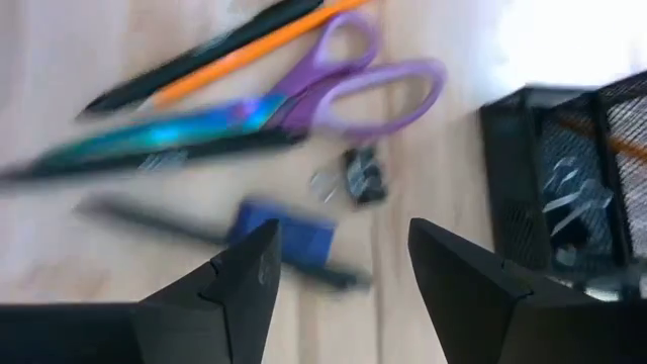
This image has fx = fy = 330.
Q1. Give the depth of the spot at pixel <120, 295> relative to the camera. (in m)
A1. 0.155 metres

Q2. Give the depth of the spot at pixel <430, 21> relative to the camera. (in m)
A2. 0.214 metres

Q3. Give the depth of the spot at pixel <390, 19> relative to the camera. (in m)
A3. 0.207 metres

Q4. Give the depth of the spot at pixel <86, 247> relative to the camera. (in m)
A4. 0.154 metres

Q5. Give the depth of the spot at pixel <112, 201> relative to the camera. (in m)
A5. 0.158 metres

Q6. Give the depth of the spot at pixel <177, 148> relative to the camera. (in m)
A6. 0.162 metres

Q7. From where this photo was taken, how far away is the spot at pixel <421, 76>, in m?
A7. 0.208 metres

